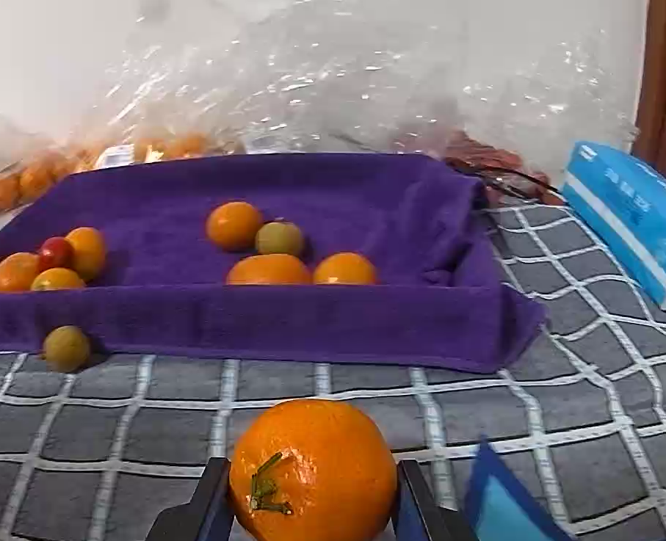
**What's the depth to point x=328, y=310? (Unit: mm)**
196 mm

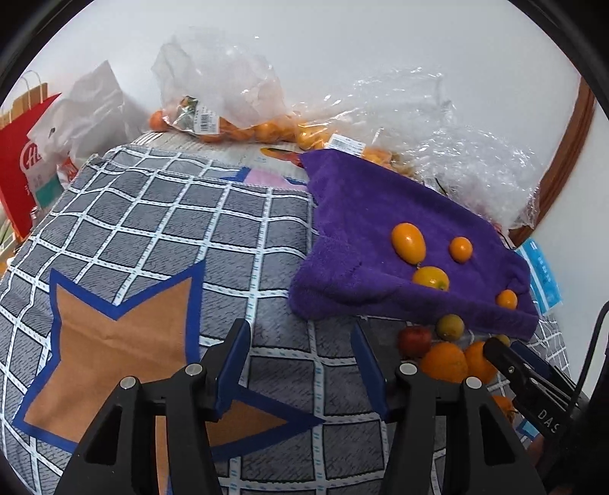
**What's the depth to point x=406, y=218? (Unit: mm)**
276 mm

